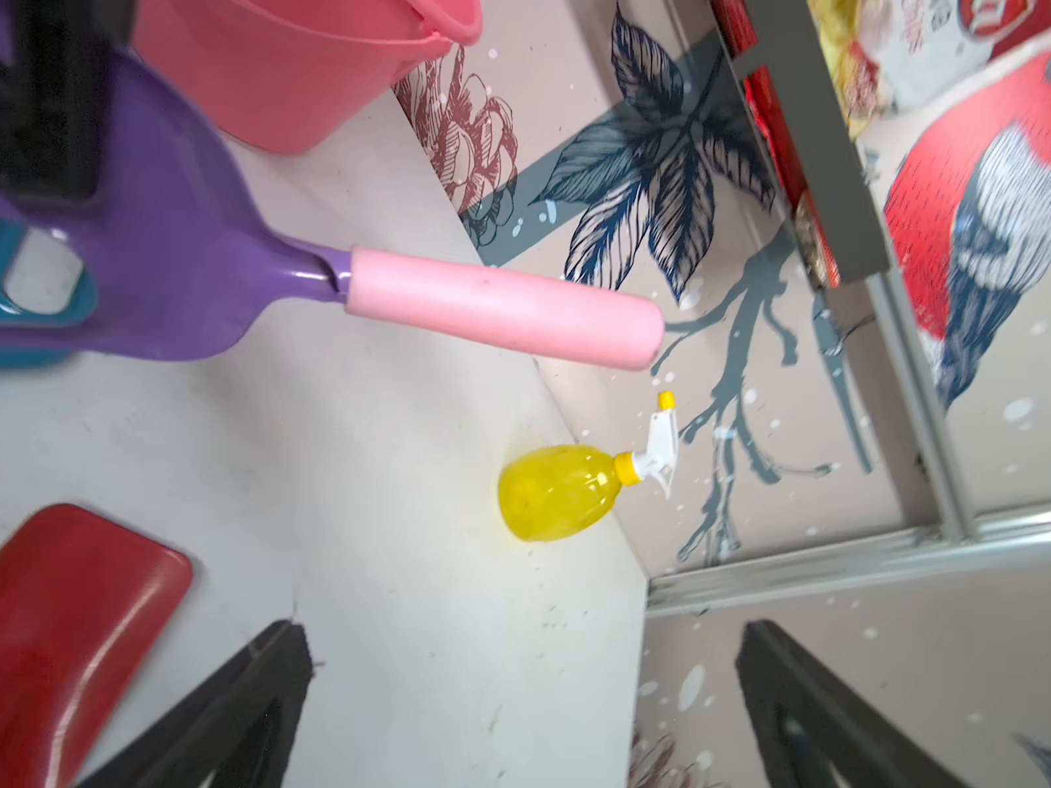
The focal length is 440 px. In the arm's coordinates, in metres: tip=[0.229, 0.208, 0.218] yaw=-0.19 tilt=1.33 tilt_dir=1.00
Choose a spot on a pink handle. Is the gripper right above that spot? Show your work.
Pink handle: pixel (542, 316)
Where the gripper would land: (123, 692)
Error right in the image ≈ -0.013 m (measured parallel to the ground, though from here the point appears right of the landing spot)
Error up in the image ≈ 0.075 m
Image right, in the arm's axes = (cos(yaw), sin(yaw)) = (cos(-0.19), sin(-0.19)) = (0.982, -0.189)
Image up, in the arm's axes = (-sin(yaw), cos(yaw)) = (0.189, 0.982)
Move = error right × image right + error up × image up = -0.013 × (0.982, -0.189) + 0.075 × (0.189, 0.982) = (0.001, 0.076) m
Goal = tip + move = (0.229, 0.208) + (0.001, 0.076) = (0.230, 0.284) m
Length of the move = √(0.001² + 0.076²) = 0.076 m
Lined up (within 0.02 m)? 0.076 ≥ 0.02, so no
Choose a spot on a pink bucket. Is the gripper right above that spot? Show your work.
Pink bucket: pixel (280, 67)
Where the gripper would land: (123, 692)
Error right in the image ≈ -0.091 m (measured parallel to the ground, though from here the point appears right of the landing spot)
Error up in the image ≈ 0.308 m
Image right, in the arm's axes = (cos(yaw), sin(yaw)) = (cos(-0.19), sin(-0.19)) = (0.982, -0.189)
Image up, in the arm's axes = (-sin(yaw), cos(yaw)) = (0.189, 0.982)
Move = error right × image right + error up × image up = -0.091 × (0.982, -0.189) + 0.308 × (0.189, 0.982) = (-0.031, 0.320) m
Goal = tip + move = (0.229, 0.208) + (-0.031, 0.320) = (0.198, 0.528) m
Length of the move = √((-0.031)² + 0.320²) = 0.321 m
Lined up (within 0.02 m)? 0.321 ≥ 0.02, so no
